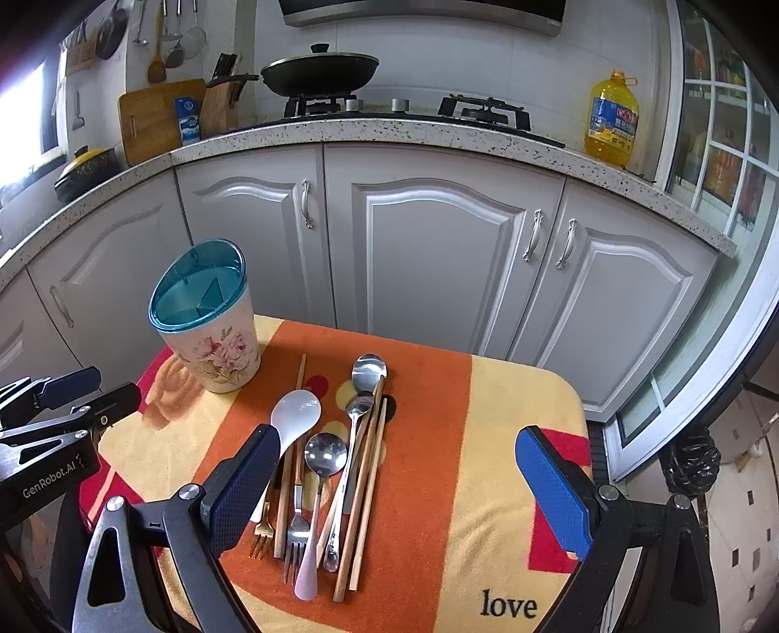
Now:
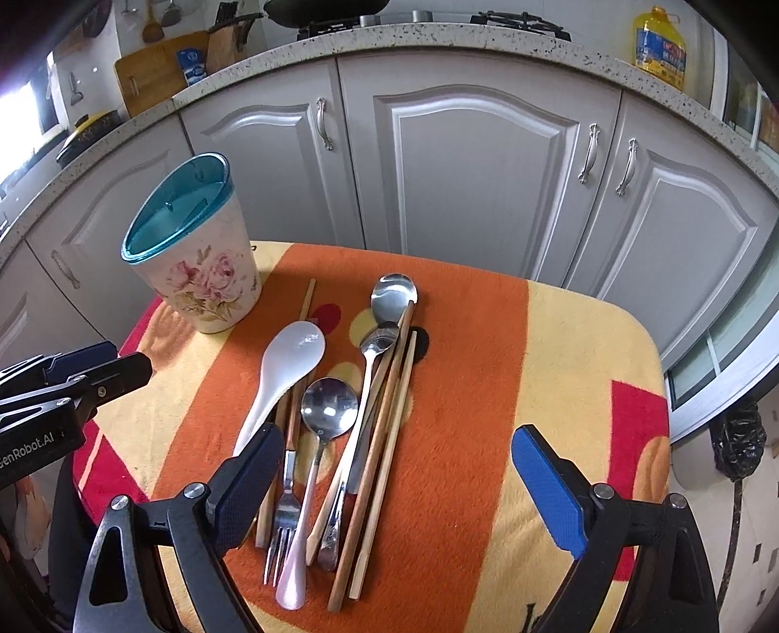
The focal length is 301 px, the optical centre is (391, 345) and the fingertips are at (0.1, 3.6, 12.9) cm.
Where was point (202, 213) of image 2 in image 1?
[227, 300]
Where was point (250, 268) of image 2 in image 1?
[255, 343]
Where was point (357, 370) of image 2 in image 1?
[344, 427]
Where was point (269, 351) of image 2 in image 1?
[276, 411]
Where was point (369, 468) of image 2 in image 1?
[358, 496]
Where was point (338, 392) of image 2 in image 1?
[333, 443]
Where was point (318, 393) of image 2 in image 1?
[318, 443]
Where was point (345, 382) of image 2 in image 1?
[337, 436]
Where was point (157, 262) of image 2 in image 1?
[188, 334]
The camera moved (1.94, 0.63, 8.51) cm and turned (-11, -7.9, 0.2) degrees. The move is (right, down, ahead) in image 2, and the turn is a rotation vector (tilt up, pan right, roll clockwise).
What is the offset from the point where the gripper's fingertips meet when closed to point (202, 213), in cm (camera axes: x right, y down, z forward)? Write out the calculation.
Match in image 1: (227, 300)
Lens distortion: too large to triangulate
Estimated depth ≈ 17.3 cm
Right of the camera ≈ -14.0 cm
Down from the camera ≈ -9.8 cm
Offset = (right, down, depth) − fingertips = (-14.0, -9.8, 17.3) − (0.1, 3.6, 12.9) = (-14.1, -13.4, 4.4) cm
Between the fingers? no
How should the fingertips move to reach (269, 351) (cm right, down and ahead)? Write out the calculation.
Match in image 1: (276, 411)
Lens distortion: too large to triangulate
Estimated depth ≈ 22.8 cm
Right of the camera ≈ -9.8 cm
Down from the camera ≈ 0.5 cm
Offset = (right, down, depth) − fingertips = (-9.8, 0.5, 22.8) − (0.1, 3.6, 12.9) = (-9.9, -3.1, 9.9) cm
Between the fingers? no
